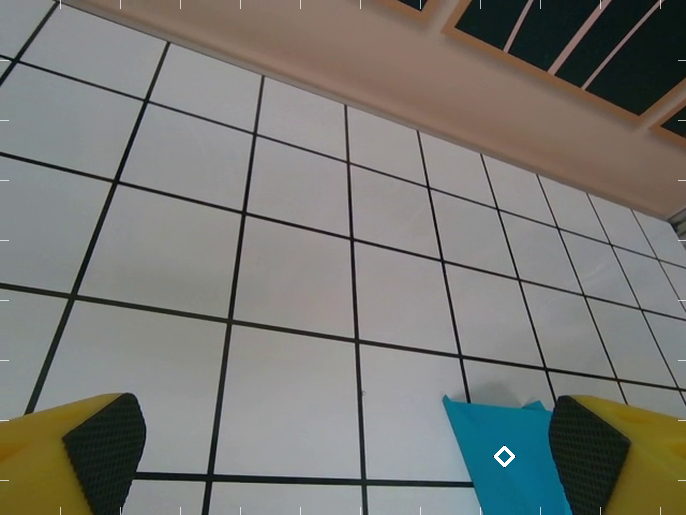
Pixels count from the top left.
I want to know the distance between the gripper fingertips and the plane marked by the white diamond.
283 millimetres
